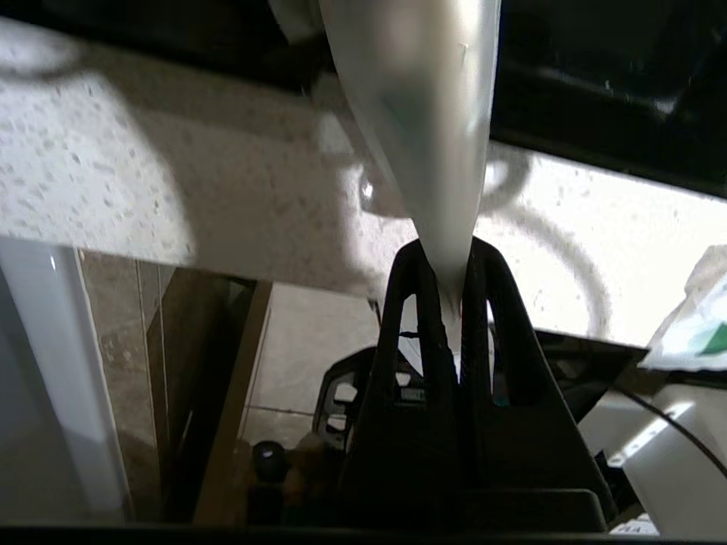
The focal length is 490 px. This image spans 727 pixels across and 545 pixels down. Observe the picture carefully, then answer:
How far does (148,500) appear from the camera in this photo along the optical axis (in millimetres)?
930

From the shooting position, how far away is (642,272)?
0.219 metres

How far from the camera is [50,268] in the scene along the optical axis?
0.553m

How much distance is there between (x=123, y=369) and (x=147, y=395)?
6.1 cm

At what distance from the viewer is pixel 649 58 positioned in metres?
0.150

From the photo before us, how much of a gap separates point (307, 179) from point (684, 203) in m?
0.153

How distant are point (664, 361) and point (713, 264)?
6.6 centimetres

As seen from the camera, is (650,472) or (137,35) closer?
(137,35)

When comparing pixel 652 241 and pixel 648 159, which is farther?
pixel 652 241

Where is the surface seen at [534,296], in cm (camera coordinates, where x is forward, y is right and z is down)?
(23.2, 8.3, 1.1)

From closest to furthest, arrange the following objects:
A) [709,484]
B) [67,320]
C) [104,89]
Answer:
[104,89], [709,484], [67,320]

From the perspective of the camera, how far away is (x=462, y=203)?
0.104 m

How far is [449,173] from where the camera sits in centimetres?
10.0

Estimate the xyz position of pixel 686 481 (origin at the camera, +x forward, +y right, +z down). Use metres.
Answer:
(0.419, 0.293, 0.190)

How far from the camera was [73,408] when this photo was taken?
0.745 metres

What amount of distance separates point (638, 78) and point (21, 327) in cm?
70.7

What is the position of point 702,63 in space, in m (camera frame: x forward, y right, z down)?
(0.150, 0.109, -0.068)

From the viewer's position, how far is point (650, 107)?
0.525 ft

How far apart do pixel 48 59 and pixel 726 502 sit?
0.517m

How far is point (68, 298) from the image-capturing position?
589 mm

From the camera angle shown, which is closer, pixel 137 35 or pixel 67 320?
pixel 137 35

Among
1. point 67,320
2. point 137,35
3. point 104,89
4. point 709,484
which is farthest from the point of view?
point 67,320

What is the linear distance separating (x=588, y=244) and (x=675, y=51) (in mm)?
84
